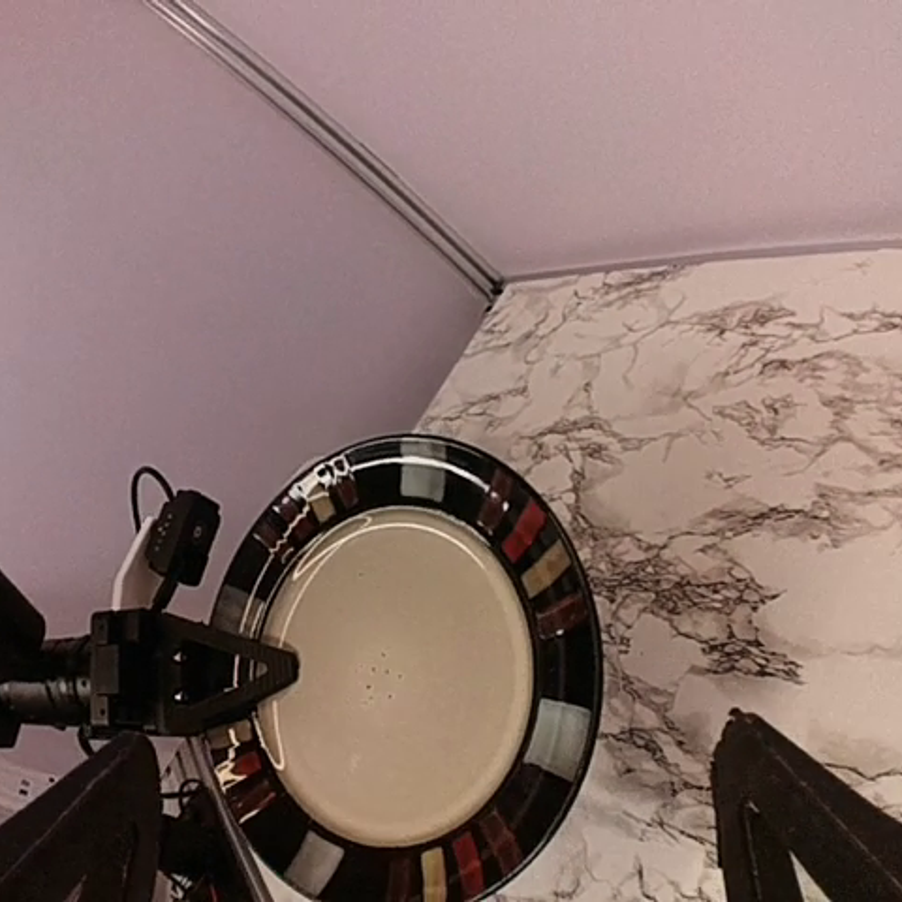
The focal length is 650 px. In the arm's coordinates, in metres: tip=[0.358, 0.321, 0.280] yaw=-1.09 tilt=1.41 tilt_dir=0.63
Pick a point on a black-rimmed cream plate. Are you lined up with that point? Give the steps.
Black-rimmed cream plate: at (418, 765)
Spot straight below the gripper: (821, 879)
Offset right in the picture ≈ -0.118 m
Offset up in the picture ≈ 0.073 m
Picture right, in the arm's axes = (cos(yaw), sin(yaw)) = (cos(-1.09), sin(-1.09)) = (0.462, -0.887)
Picture up, in the arm's axes = (-sin(yaw), cos(yaw)) = (0.887, 0.462)
Move = offset right × picture right + offset up × picture up = -0.118 × (0.462, -0.887) + 0.073 × (0.887, 0.462) = (0.010, 0.138) m
Target = tip + move = (0.358, 0.321) + (0.010, 0.138) = (0.368, 0.459) m
Distance to move = √(0.010² + 0.138²) = 0.138 m
Lined up (within 0.02 m)? 0.138 ≥ 0.02, so no
